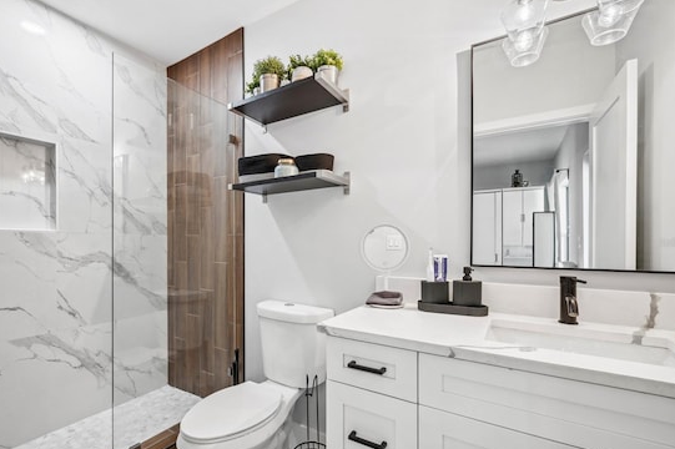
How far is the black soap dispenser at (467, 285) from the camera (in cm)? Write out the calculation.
Opposite edges: (467, 266), (467, 306)
True size ≈ 15.2 cm
Size in pixels = 306 − 266 = 40 px
Focal length ≈ 330 px
Distance = focal length × true size ÷ size in pixels = 330 × 15.2 ÷ 40 = 125.4 cm
